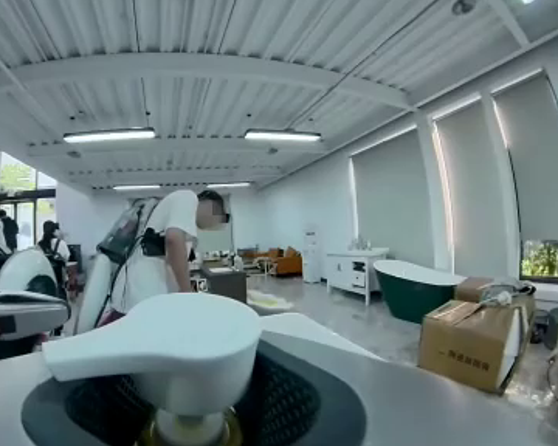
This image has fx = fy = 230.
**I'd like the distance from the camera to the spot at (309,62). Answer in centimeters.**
220 centimetres

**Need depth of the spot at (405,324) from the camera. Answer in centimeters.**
280 centimetres

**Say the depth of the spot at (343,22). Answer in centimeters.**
167 centimetres

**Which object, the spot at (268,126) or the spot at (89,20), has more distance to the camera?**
the spot at (268,126)

